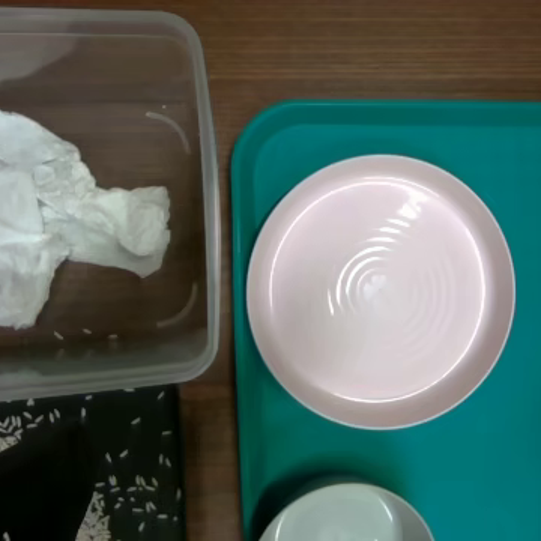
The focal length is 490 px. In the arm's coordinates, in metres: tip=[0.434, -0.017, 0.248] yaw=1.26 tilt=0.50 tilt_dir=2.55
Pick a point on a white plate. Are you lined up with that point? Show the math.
White plate: pixel (382, 271)
Going straight down, the gripper lands at: (277, 331)
Offset right in the picture ≈ 0.074 m
Offset up in the picture ≈ 0.042 m
Picture right, in the arm's axes = (cos(yaw), sin(yaw)) = (cos(1.26), sin(1.26)) = (0.306, 0.952)
Picture up, in the arm's axes = (-sin(yaw), cos(yaw)) = (-0.952, 0.306)
Move = offset right * picture right + offset up * picture up = 0.074 * (0.306, 0.952) + 0.042 * (-0.952, 0.306) = (-0.017, 0.083) m
New position = tip + move = (0.434, -0.017) + (-0.017, 0.083) = (0.417, 0.066) m
Distance to move = sqrt((-0.017)^2 + 0.083^2) = 0.085 m
Lined up (within 0.02 m)? 0.085 >= 0.02, so no
